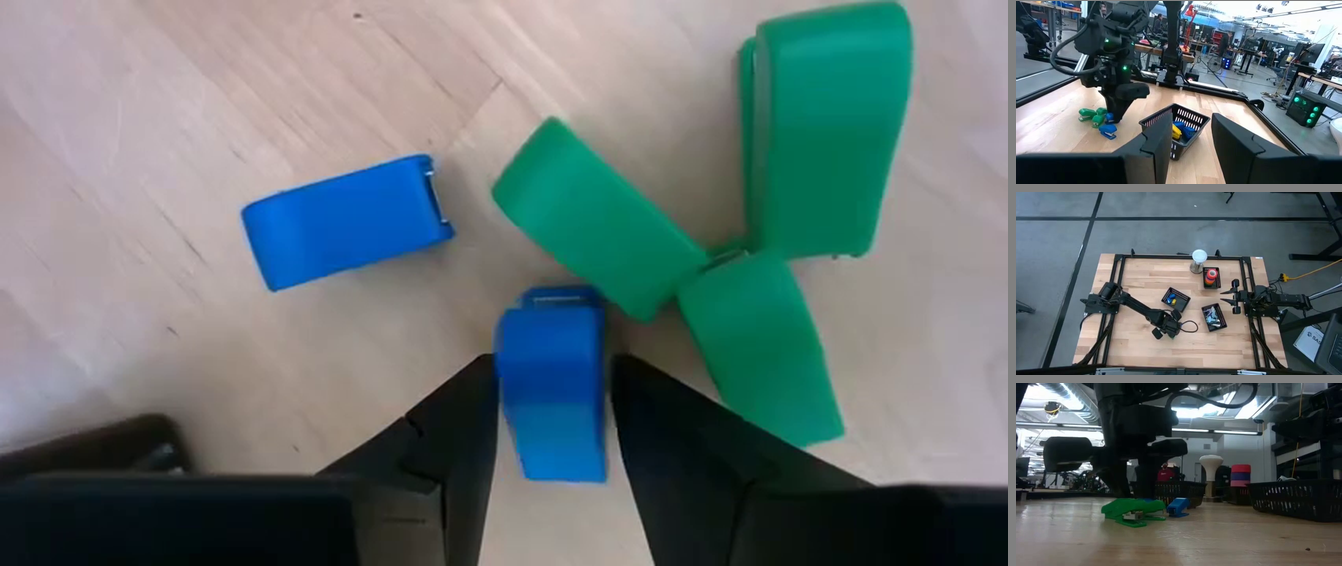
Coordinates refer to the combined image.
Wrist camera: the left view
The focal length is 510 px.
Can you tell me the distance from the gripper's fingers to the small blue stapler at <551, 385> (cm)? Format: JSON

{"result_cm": 2.0}

